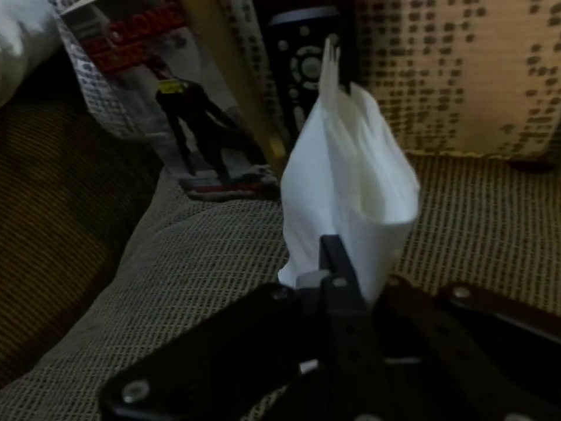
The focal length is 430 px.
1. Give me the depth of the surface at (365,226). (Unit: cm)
13.5
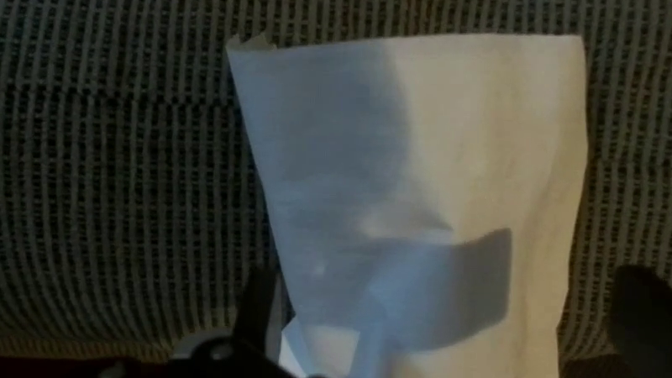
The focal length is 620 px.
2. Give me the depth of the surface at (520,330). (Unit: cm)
21.3
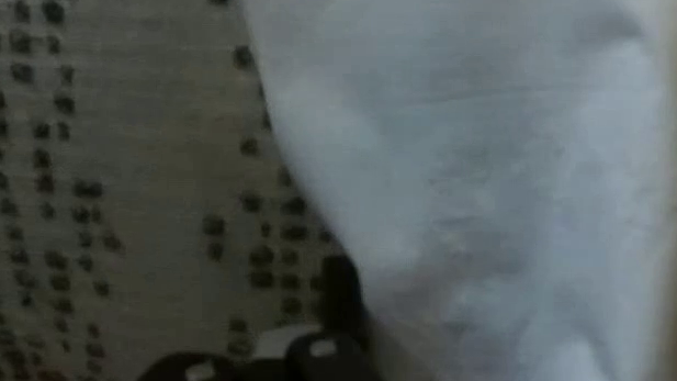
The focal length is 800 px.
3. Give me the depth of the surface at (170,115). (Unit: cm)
18.3
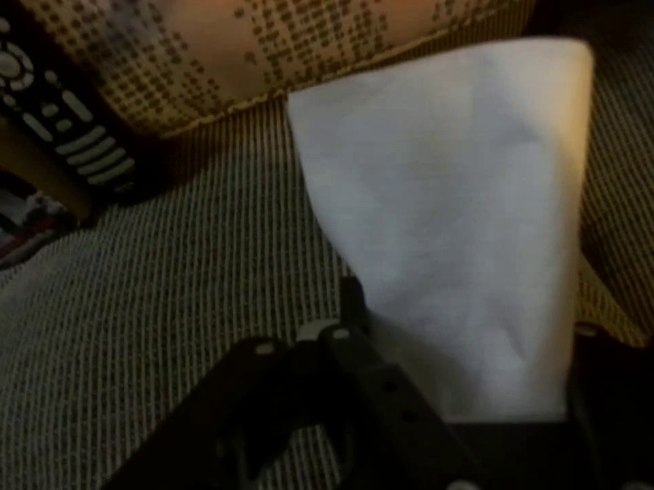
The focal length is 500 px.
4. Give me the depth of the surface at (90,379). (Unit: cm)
28.8
